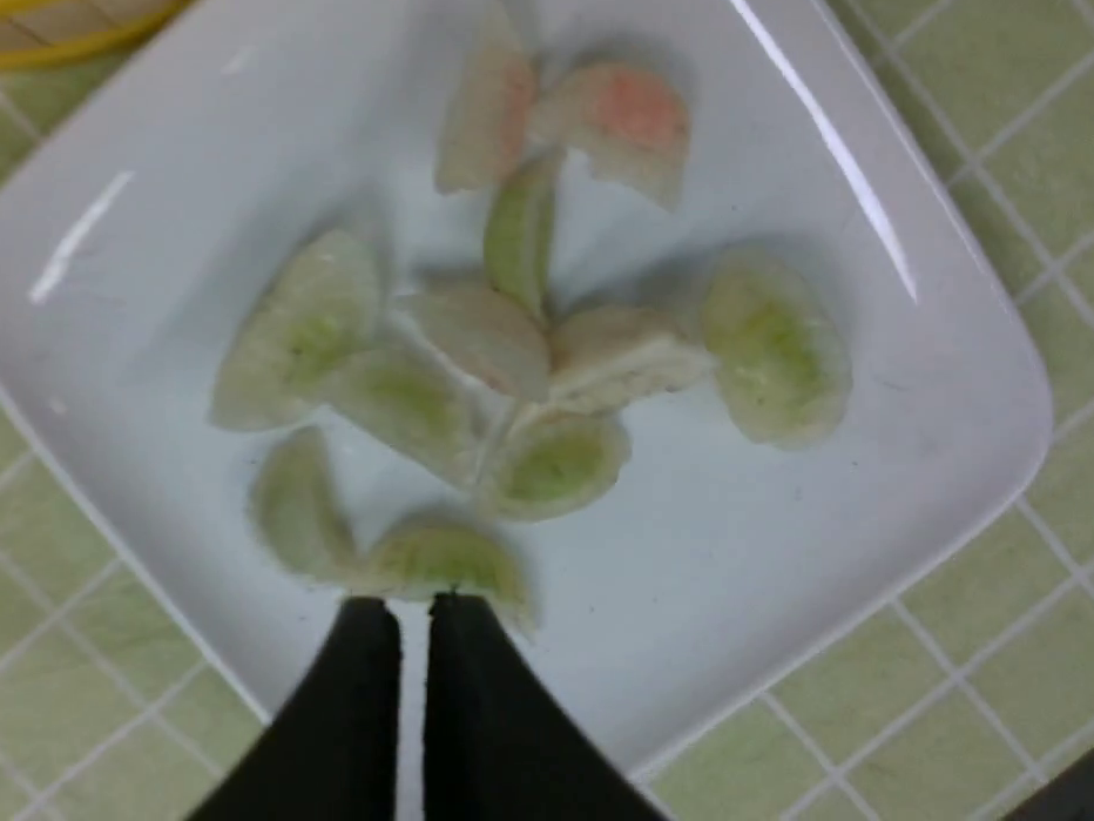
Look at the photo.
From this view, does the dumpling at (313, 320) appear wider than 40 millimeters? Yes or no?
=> No.
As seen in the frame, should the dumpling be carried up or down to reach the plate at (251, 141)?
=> Up.
